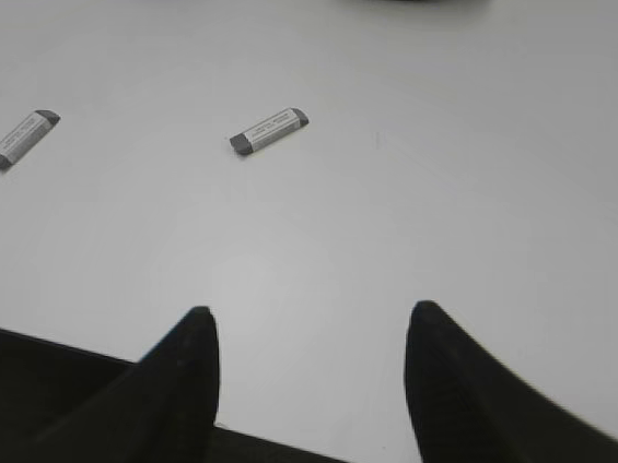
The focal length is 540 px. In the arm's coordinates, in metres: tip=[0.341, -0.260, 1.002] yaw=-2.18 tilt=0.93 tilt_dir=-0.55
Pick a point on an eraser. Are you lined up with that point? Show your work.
Eraser: pixel (289, 120)
Where the gripper would land if lowered straight down: (339, 456)
Error right in the picture ~ -0.029 m
Error up in the picture ~ 0.242 m
Picture right, in the arm's axes = (cos(yaw), sin(yaw)) = (cos(-2.18), sin(-2.18)) = (-0.572, -0.820)
Picture up, in the arm's axes = (-sin(yaw), cos(yaw)) = (0.820, -0.572)
Move = error right * picture right + error up * picture up = -0.029 * (-0.572, -0.820) + 0.242 * (0.820, -0.572) = (0.215, -0.115) m
Target = tip + move = (0.341, -0.260) + (0.215, -0.115) = (0.556, -0.375) m
Length of the move = sqrt(0.215**2 + (-0.115)**2) = 0.244 m
Lined up (within 0.02 m)? 0.244 >= 0.02, so no
